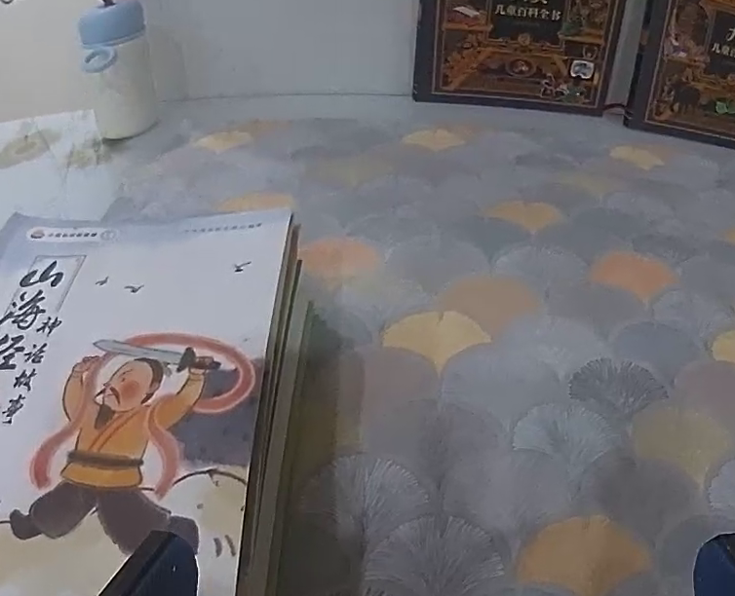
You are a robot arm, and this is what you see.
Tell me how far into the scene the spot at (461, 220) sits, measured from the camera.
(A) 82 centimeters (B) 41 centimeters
B
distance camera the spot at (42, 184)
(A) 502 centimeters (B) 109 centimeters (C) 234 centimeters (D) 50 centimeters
D
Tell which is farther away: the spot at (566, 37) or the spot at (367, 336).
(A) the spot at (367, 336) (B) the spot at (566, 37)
B
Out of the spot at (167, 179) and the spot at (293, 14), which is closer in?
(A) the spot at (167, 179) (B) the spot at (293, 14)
A
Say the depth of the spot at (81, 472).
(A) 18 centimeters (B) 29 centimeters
A
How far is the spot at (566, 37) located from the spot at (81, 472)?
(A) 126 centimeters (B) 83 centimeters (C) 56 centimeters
C
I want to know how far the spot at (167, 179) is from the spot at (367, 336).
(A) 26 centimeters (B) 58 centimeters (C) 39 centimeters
A
